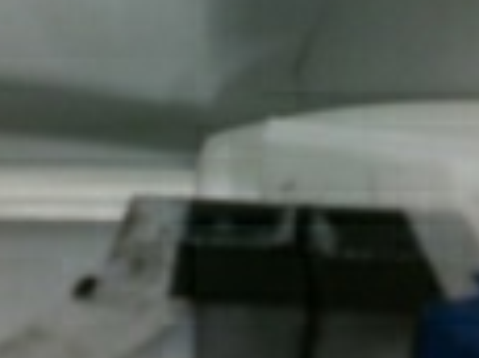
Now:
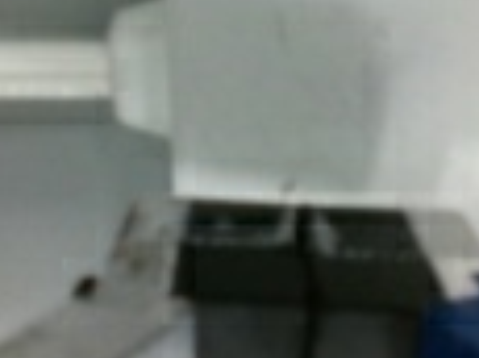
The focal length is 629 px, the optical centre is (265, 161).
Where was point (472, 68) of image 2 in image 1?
out of view
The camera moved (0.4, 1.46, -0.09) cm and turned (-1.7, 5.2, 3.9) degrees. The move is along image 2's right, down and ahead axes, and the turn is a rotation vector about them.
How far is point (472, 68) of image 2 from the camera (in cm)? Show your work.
Match in image 1: out of view, so can't triangulate
Depth ≈ 6.5 cm
